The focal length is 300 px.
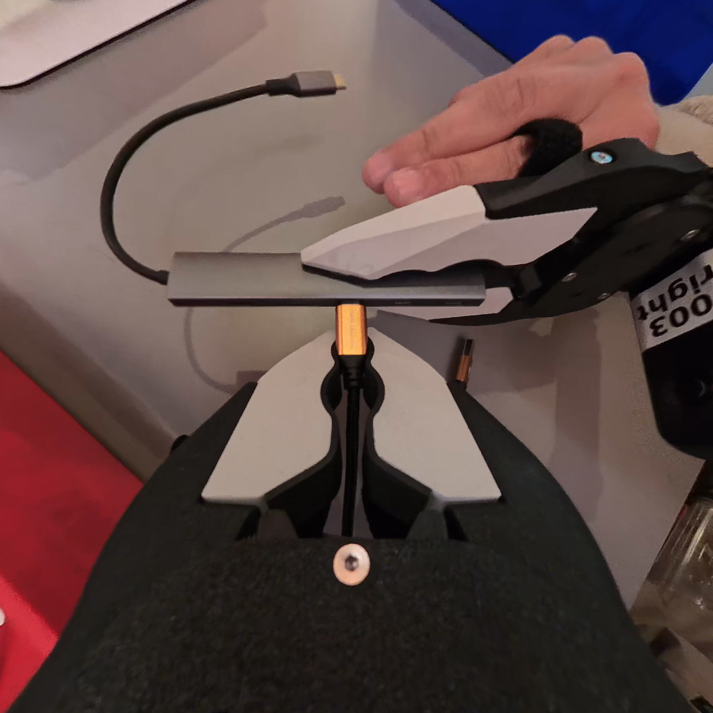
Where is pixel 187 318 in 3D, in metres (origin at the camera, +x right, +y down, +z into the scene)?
(-0.108, -0.024, 0.191)

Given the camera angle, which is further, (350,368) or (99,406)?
(99,406)

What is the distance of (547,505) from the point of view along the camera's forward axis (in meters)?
0.062

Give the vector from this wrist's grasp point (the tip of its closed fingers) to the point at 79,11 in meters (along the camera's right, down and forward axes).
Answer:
(-0.208, -0.251, 0.083)

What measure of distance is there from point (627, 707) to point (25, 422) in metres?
0.202

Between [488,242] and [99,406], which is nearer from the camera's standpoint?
[488,242]

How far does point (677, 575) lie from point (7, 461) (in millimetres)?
399

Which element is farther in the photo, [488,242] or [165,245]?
[165,245]

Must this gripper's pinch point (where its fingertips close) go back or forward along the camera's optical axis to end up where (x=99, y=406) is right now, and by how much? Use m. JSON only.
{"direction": "forward", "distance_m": 0.031}

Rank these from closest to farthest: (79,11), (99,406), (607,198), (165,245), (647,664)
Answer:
(647,664), (607,198), (99,406), (165,245), (79,11)

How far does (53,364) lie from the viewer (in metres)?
0.176

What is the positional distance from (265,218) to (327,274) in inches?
5.02

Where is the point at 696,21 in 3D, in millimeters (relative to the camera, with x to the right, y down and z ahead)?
(213, -210, 188)

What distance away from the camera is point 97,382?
0.580ft

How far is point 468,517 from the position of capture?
2.34 inches

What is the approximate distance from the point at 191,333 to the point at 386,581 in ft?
0.609

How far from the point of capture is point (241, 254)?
116 mm

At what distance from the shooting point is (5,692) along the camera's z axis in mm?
140

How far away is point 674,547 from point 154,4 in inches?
22.95

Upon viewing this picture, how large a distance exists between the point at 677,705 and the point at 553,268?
0.135 m

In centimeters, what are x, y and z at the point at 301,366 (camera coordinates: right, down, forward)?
(-1.9, 0.3, 10.2)

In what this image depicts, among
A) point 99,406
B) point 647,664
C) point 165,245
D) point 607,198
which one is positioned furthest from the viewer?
point 165,245

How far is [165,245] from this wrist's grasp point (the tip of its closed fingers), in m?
0.152

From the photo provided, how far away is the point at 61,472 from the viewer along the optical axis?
0.396ft

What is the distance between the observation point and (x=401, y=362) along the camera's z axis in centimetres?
10.4

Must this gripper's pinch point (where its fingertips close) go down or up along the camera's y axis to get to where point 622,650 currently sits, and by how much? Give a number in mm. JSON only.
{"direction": "down", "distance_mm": 53}

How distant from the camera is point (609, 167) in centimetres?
9.0
